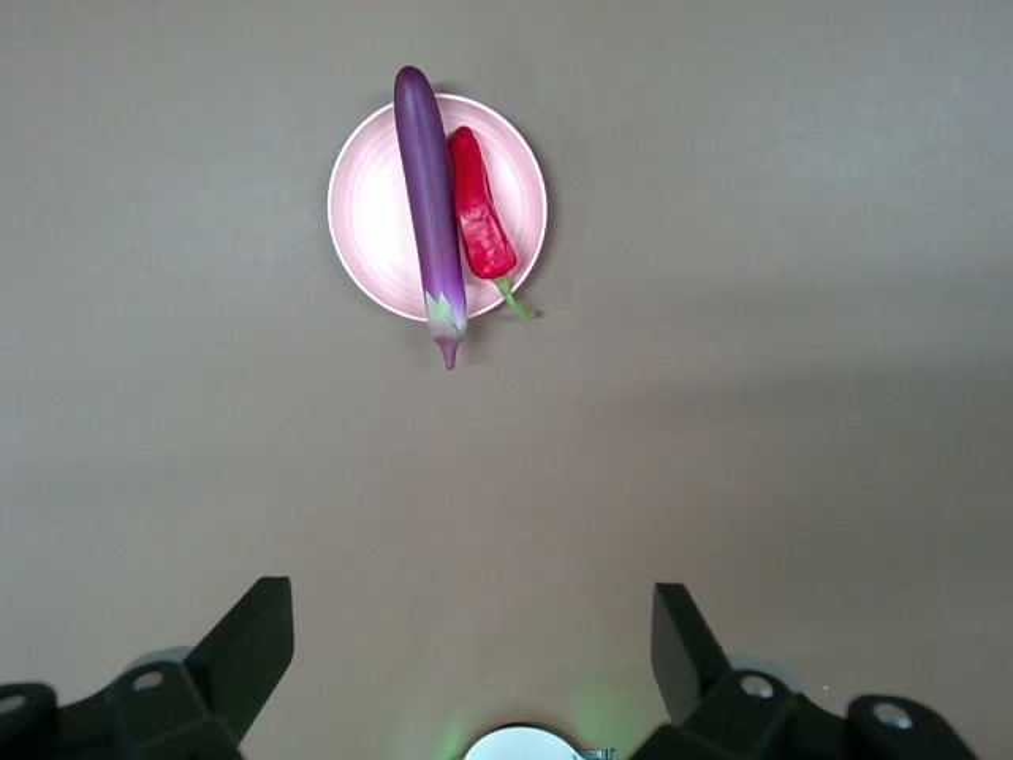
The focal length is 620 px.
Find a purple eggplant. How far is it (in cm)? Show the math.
Pixel: (417, 111)
Opposite edges: (409, 66), (457, 350)
Size in the image = √((457 - 409)² + (350 - 66)²) = 288 px
Actual size ≈ 23.6 cm
Distance from the camera = focal length × actual size / size in the image = 620 × 23.6 / 288 = 50.8 cm
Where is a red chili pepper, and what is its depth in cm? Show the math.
Pixel: (491, 254)
Opposite edges: (451, 139), (506, 302)
Size in the image = √((506 - 451)² + (302 - 139)²) = 172 px
Actual size ≈ 14.9 cm
Distance from the camera = focal length × actual size / size in the image = 620 × 14.9 / 172 = 53.7 cm
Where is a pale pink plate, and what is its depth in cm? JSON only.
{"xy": [368, 197], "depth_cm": 56.5}
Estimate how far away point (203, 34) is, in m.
0.547
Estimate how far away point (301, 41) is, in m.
0.545
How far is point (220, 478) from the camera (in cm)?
64.7
